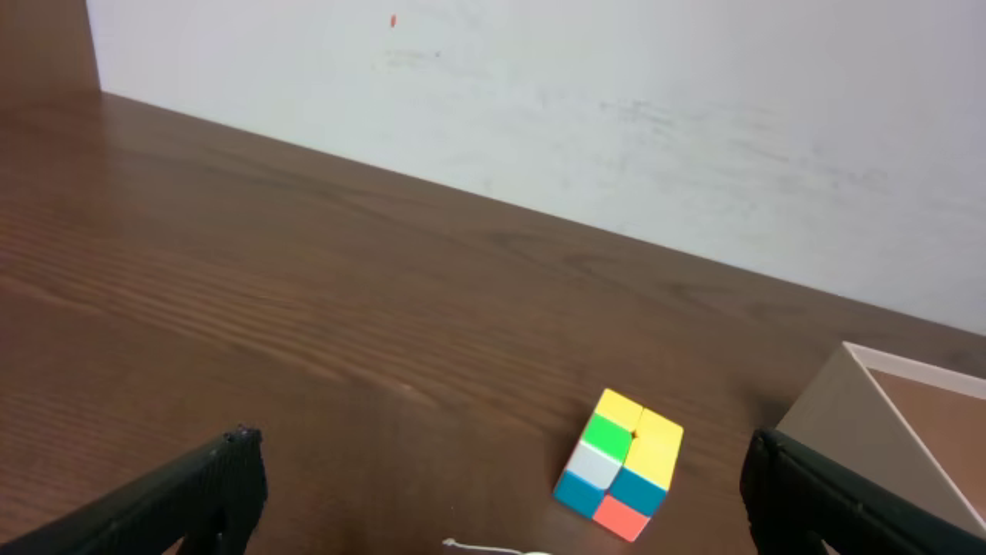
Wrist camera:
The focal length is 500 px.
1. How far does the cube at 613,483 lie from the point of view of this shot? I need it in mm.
It's roughly 260mm from the lens.
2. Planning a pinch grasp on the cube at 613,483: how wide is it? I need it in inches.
That'd be about 1.9in.
